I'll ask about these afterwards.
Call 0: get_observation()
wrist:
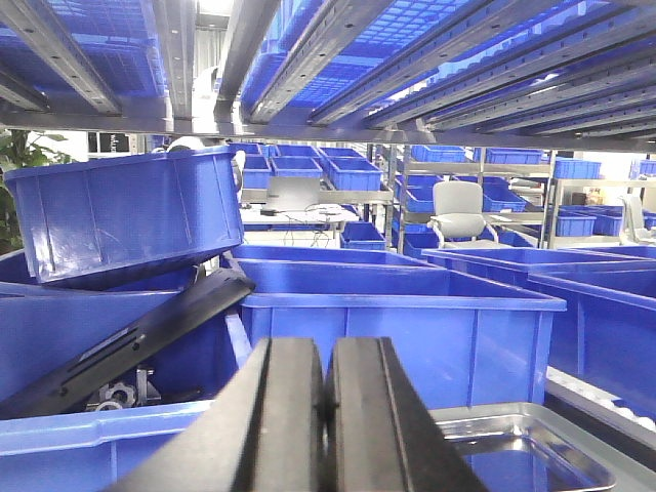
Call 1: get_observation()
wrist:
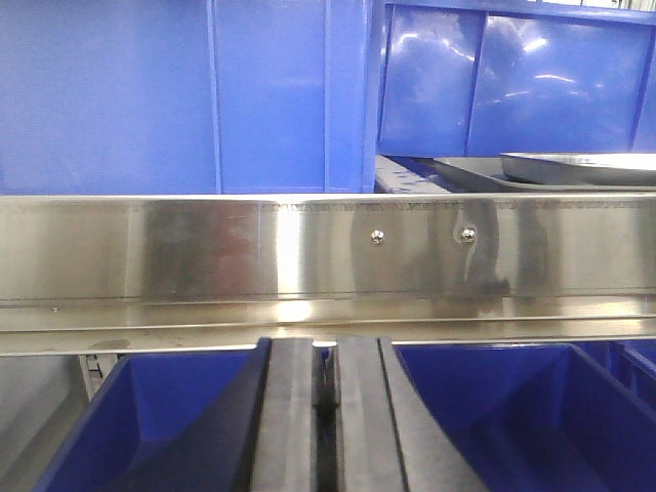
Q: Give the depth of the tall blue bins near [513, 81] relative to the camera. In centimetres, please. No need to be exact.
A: Roughly 59cm.
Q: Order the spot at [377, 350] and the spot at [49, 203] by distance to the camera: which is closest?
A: The spot at [377, 350].
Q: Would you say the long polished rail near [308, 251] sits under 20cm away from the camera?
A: No.
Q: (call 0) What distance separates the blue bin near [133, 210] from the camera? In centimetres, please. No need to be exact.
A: Roughly 80cm.
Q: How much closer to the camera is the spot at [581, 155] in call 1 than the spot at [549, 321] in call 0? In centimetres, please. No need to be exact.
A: 21cm.
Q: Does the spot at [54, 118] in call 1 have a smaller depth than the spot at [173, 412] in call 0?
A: Yes.
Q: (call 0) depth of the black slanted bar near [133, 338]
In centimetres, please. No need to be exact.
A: Roughly 61cm.
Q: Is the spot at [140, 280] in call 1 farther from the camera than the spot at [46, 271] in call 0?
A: No.
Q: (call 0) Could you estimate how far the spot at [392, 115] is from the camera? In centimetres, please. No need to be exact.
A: Roughly 114cm.
